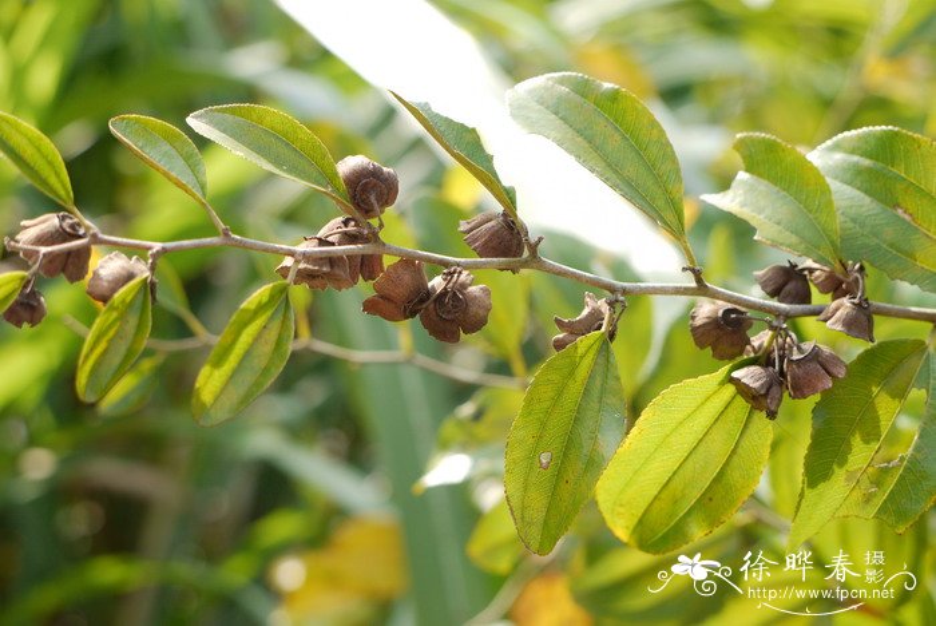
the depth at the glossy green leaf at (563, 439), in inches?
Roughly 13.4 in.
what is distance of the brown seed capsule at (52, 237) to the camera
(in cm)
Roughly 34.7 cm.
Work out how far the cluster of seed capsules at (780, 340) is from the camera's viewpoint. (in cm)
Roughly 33.8 cm.
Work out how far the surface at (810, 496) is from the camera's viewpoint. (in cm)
Roughly 34.1 cm.
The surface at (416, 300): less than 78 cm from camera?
Yes.
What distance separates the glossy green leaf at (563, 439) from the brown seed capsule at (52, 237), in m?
Roughly 0.111 m.
